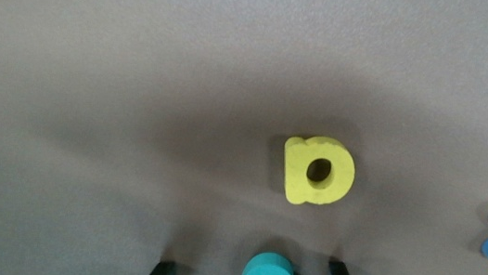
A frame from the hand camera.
[INFO] the yellow letter at (319, 153) camera distance (inches): 5
[INFO] the yellow letter at (319, 153) grip opening (inches): 1
